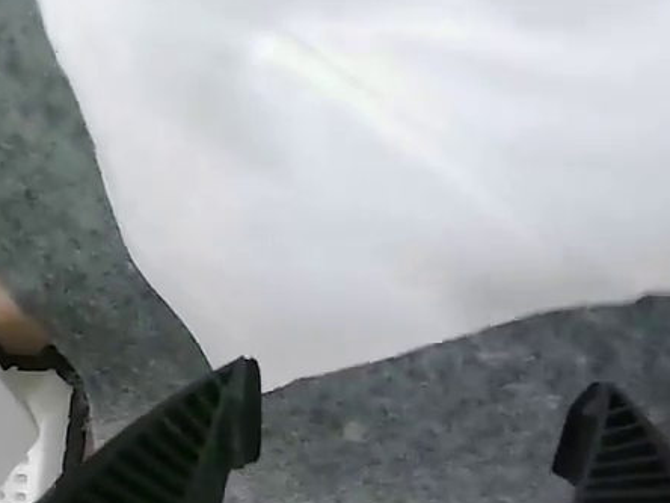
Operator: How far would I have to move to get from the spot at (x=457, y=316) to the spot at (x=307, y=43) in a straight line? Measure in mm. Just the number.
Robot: 77
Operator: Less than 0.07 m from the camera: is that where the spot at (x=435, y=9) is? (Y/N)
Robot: N
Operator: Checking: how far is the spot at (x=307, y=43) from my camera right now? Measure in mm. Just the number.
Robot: 147
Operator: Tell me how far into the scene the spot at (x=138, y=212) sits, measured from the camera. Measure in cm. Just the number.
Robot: 17.7
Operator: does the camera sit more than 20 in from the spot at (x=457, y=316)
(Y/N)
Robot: N
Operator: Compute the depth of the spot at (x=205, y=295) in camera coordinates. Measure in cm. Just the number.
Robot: 18.8
